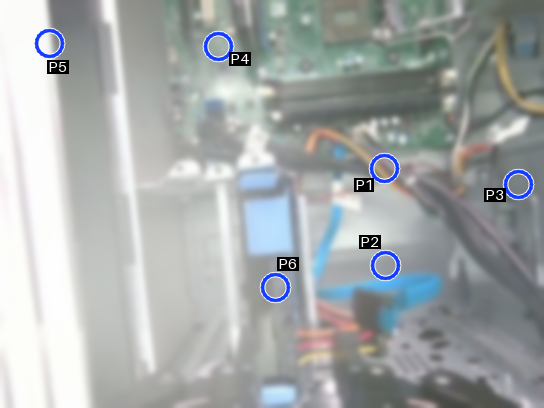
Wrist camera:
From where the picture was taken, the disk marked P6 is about 17.1 cm away.
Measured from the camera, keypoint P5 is 15.1 cm away.
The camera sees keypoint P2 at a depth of 32.3 cm.
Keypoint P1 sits 25.0 cm from the camera.
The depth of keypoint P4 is 30.6 cm.
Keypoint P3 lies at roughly 23.2 cm from the camera.
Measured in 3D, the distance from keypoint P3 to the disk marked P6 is 18.2 cm.
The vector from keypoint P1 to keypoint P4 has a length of 17.8 cm.
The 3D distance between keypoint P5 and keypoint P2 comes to 29.4 cm.
